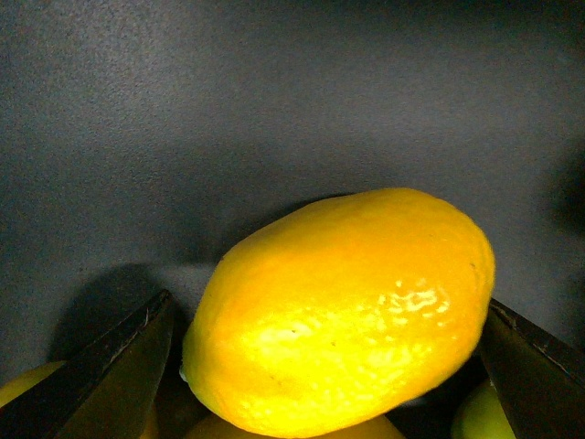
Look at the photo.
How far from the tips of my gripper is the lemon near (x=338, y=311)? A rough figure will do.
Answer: 3 centimetres.
